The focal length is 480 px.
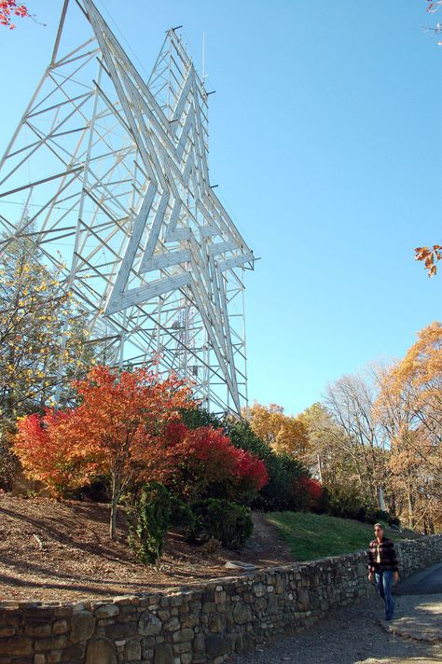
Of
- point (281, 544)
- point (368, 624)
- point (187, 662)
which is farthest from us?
point (281, 544)

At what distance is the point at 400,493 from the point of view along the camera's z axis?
95.9 ft

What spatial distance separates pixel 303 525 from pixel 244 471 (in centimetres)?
317

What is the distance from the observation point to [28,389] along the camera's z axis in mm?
9617

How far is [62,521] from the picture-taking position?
8.62 m

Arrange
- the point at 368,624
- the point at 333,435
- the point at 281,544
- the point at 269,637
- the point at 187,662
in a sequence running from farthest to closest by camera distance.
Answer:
1. the point at 333,435
2. the point at 281,544
3. the point at 368,624
4. the point at 269,637
5. the point at 187,662

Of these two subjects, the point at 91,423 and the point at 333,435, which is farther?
the point at 333,435

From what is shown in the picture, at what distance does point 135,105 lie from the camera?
18641 millimetres

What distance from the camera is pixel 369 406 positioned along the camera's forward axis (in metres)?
29.5

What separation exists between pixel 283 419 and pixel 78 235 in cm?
2645

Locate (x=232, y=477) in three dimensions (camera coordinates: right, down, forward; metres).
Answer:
(0.28, 3.54, 11.60)

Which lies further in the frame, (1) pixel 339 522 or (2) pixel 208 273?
(2) pixel 208 273

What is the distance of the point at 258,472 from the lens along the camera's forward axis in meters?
12.3

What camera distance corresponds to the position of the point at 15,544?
716 cm

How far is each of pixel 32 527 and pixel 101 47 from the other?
618 inches

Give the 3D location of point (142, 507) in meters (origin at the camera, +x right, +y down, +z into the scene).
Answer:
(-1.28, 2.85, 7.75)

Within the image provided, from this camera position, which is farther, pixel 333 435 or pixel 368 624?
pixel 333 435

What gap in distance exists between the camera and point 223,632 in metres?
5.87

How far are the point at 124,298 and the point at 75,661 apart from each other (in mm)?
12422

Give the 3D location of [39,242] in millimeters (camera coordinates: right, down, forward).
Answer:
(-5361, -2632, 14141)

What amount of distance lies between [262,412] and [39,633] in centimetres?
3400

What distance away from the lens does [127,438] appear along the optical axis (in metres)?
8.52

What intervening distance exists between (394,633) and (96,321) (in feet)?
42.2
